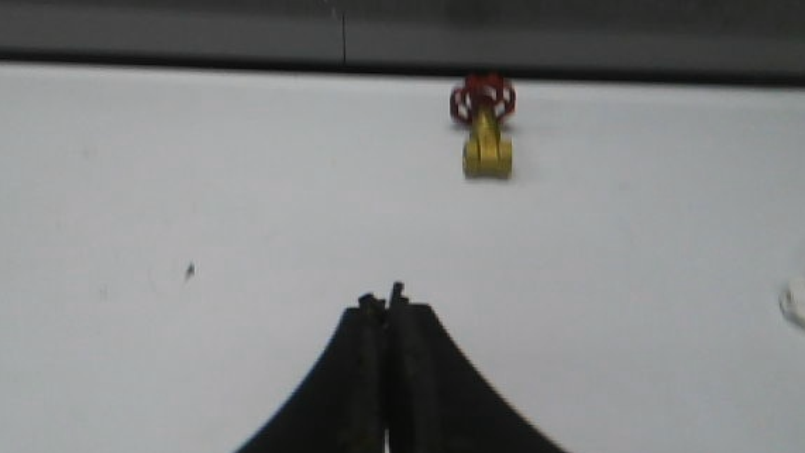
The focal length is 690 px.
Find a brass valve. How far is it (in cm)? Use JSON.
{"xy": [484, 100], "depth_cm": 53.2}
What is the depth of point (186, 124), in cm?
55.2
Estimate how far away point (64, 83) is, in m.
0.589
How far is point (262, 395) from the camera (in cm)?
36.7
